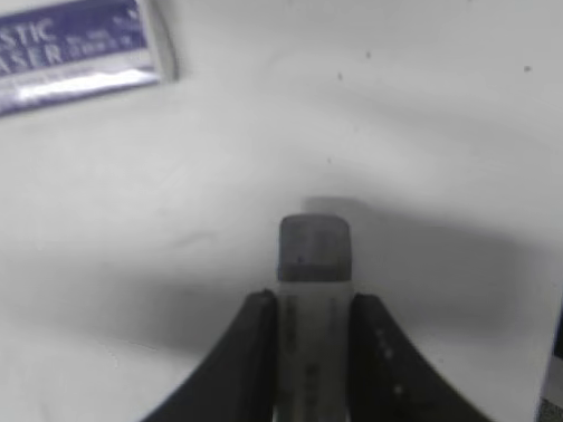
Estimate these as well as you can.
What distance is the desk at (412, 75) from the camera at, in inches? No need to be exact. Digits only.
5
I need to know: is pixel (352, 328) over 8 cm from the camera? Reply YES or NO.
YES
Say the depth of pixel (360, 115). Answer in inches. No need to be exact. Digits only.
5
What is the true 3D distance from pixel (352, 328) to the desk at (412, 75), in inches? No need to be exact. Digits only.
2
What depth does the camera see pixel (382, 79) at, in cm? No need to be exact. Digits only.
12
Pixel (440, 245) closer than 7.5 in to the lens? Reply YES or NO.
YES
